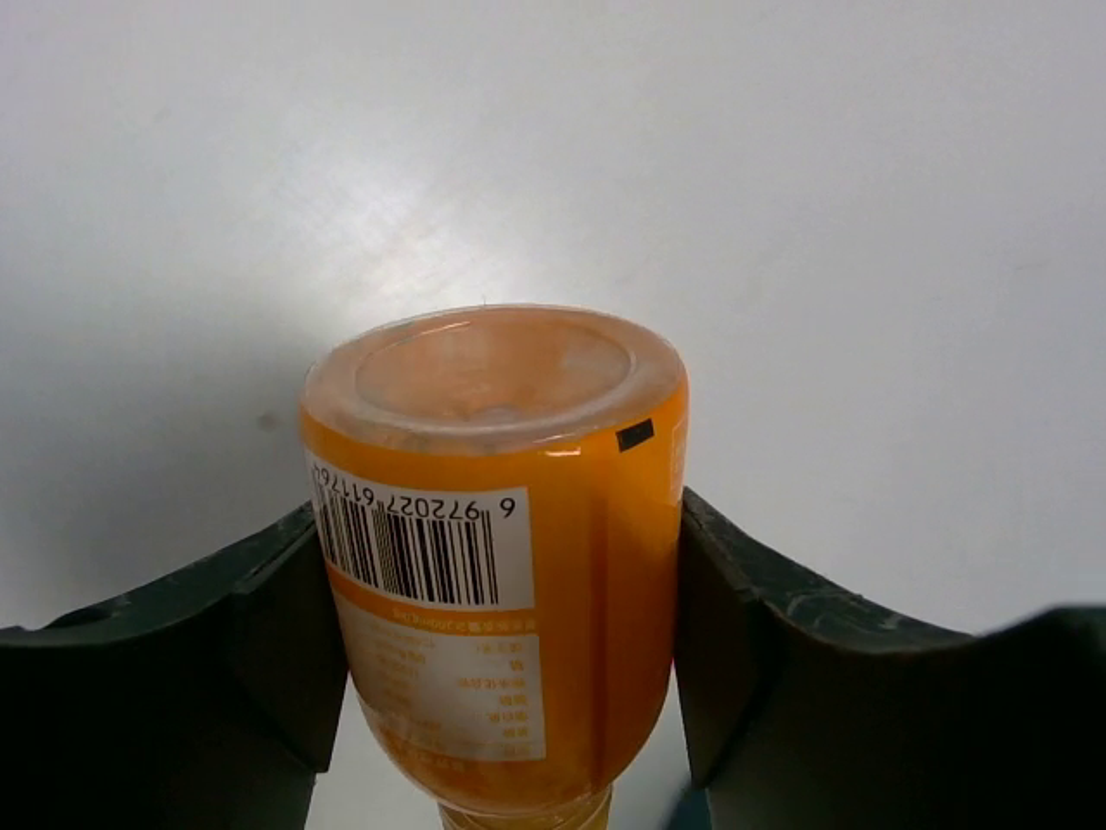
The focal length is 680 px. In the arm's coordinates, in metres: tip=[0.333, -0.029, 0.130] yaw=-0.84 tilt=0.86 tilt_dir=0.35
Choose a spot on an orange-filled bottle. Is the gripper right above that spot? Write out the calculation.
Orange-filled bottle: pixel (502, 519)
Spot straight below the gripper: (515, 497)
Offset right in the image ≈ -0.024 m
Offset up in the image ≈ 0.011 m (measured in the arm's xy plane; from this camera angle, the point appears below the landing spot)
Image right, in the arm's axes = (cos(yaw), sin(yaw)) = (cos(-0.84), sin(-0.84)) = (0.667, -0.745)
Image up, in the arm's axes = (-sin(yaw), cos(yaw)) = (0.745, 0.667)
Move = offset right · image right + offset up · image up = -0.024 · (0.667, -0.745) + 0.011 · (0.745, 0.667) = (-0.008, 0.025) m
Goal = tip + move = (0.333, -0.029) + (-0.008, 0.025) = (0.325, -0.004) m
Distance to move = √((-0.008)² + 0.025²) = 0.026 m
Lined up (within 0.02 m)? 0.026 ≥ 0.02, so no
